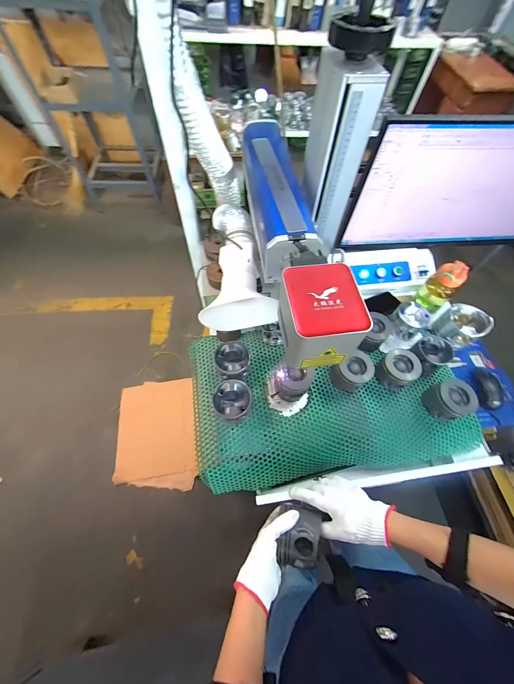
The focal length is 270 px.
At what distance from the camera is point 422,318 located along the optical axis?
2.483 ft

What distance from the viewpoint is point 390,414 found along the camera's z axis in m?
0.709

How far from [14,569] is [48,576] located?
0.148 m

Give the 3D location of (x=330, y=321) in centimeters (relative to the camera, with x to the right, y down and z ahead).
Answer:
(9.6, -2.8, 35.3)

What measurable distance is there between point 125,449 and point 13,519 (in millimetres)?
553

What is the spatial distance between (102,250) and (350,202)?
233.0 cm

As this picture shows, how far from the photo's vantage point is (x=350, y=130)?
0.438 m

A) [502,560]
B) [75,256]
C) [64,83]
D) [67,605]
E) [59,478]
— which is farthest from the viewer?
[75,256]

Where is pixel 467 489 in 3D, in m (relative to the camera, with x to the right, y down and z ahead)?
(0.915, 0.639, 1.194)

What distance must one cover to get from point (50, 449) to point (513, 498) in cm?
212.5

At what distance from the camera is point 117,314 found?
5.602 ft

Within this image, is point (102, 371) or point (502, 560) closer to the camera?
point (502, 560)

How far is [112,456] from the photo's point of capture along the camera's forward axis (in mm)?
1400

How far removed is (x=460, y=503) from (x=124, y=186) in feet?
9.153

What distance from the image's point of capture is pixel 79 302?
1735 mm

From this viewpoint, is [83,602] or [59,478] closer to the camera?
[83,602]

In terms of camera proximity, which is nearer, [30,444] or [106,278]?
[30,444]

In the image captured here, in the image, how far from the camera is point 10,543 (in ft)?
4.129

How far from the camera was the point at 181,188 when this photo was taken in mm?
652

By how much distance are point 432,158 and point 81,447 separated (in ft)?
5.851

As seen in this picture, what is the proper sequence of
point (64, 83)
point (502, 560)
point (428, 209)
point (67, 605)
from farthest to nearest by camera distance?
point (64, 83) > point (67, 605) > point (428, 209) > point (502, 560)

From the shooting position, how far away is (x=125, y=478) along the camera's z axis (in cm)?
129.3

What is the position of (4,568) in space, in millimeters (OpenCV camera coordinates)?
(-1087, 970, 1226)
